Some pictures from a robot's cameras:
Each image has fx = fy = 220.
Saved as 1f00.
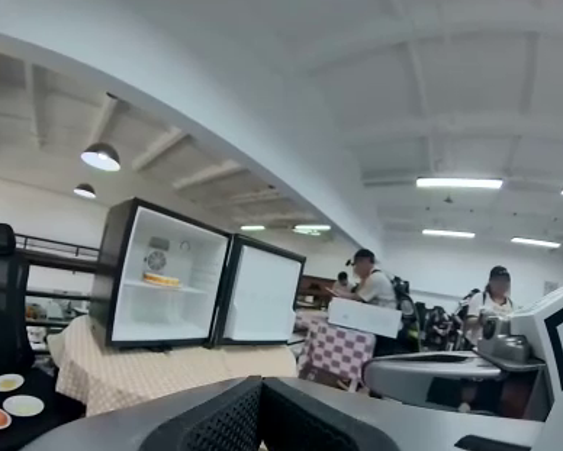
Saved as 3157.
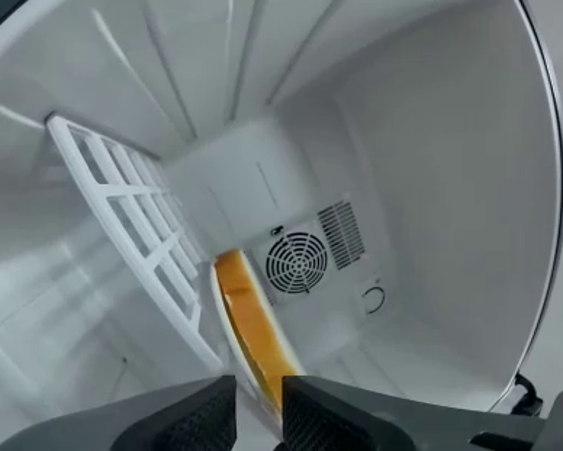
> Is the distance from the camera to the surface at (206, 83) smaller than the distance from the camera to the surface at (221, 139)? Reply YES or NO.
YES
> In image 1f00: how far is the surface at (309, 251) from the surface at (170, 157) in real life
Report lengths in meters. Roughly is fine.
4.2
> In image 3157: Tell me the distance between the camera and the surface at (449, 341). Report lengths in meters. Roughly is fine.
0.2
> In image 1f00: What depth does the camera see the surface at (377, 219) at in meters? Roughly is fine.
5.7
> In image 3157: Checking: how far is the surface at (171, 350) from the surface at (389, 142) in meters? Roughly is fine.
0.4
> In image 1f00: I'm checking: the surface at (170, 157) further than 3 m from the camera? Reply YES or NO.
YES
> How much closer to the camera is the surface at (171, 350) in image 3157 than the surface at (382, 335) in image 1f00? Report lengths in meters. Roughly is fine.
1.5
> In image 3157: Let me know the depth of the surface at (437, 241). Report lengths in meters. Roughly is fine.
0.2
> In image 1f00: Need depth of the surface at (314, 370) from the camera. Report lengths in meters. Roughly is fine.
1.7
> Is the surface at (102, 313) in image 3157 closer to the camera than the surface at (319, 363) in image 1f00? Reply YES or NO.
YES
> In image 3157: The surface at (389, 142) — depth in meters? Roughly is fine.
0.2
